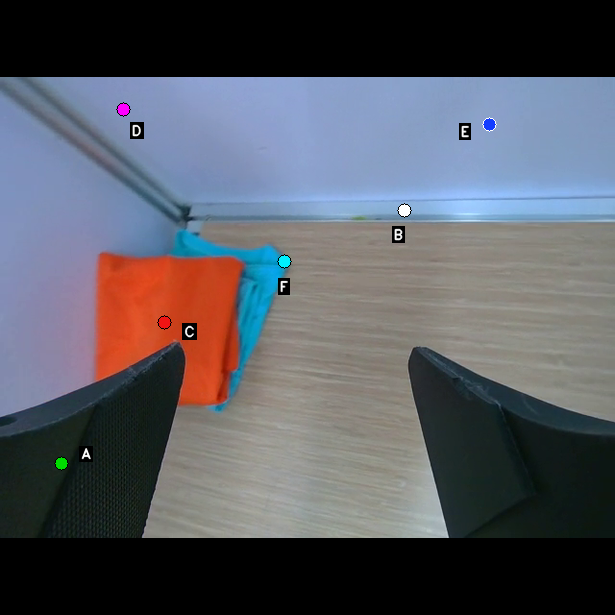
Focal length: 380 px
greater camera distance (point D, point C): Point C.
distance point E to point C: 433 mm.
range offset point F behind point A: 450 mm.
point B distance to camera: 506 mm.
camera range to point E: 361 mm.
